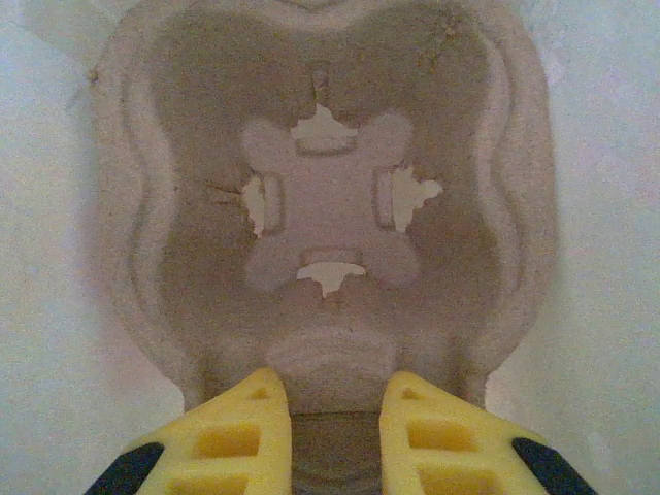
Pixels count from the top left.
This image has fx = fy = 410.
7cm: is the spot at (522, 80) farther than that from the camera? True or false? True.
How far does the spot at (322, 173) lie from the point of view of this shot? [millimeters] 133mm.
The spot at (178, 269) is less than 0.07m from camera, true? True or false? False.
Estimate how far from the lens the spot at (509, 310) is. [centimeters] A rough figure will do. 9cm.
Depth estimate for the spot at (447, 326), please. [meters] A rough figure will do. 0.09m.
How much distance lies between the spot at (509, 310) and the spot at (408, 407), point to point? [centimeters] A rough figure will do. 4cm.
